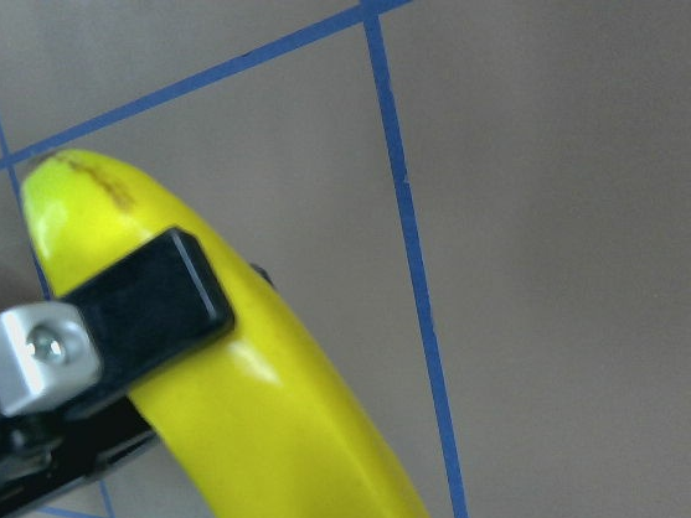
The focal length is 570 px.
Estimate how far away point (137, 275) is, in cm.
9.9
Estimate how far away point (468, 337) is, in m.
0.363
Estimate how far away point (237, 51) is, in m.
0.399
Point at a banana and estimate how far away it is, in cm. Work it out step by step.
Location: (316, 507)
Edge pixels: (162, 437), (309, 336)
Size in the image = sqrt((309 - 162)**2 + (437 - 336)**2) = 178 px
Real size ~ 3.5 cm
Depth = focal length * real size / size in the image = 570 * 3.5 / 178 = 11.2 cm
